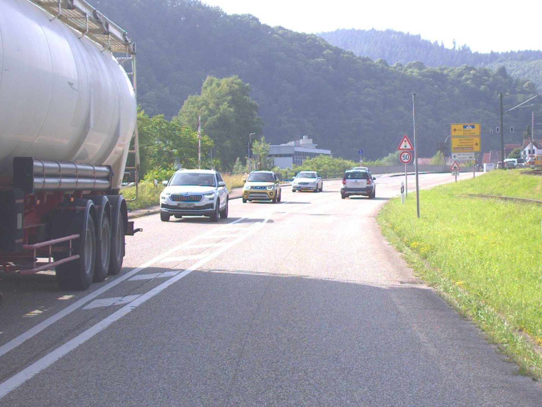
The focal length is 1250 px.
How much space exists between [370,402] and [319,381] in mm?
821

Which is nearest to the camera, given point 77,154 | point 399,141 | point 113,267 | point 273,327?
point 273,327

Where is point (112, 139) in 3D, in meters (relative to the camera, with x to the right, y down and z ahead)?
(-2.33, -0.93, 18.33)

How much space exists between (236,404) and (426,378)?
1771 mm

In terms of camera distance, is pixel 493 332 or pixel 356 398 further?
pixel 493 332

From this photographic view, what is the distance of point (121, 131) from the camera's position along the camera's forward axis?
745 inches

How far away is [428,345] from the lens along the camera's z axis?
11060 mm

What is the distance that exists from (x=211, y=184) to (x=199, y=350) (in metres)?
29.6

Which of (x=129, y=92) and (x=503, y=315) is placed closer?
(x=503, y=315)

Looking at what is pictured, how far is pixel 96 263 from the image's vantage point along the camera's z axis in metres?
16.9

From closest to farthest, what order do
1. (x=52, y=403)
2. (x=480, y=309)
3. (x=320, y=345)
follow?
1. (x=52, y=403)
2. (x=320, y=345)
3. (x=480, y=309)

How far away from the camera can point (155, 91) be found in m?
22.2

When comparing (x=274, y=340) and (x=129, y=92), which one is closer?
(x=274, y=340)

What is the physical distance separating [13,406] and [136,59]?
14647 millimetres

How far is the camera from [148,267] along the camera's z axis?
19575 millimetres

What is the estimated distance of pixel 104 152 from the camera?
1861 cm

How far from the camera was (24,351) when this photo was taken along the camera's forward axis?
10485 mm

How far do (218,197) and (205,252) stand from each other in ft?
54.7

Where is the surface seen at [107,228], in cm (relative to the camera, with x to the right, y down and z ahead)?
(-227, 34, 1735)

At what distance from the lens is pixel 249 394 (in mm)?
8600

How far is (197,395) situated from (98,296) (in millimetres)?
6669

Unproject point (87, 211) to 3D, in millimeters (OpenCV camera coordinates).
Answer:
(-2510, 112, 17023)

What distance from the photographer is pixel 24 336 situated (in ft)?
37.3
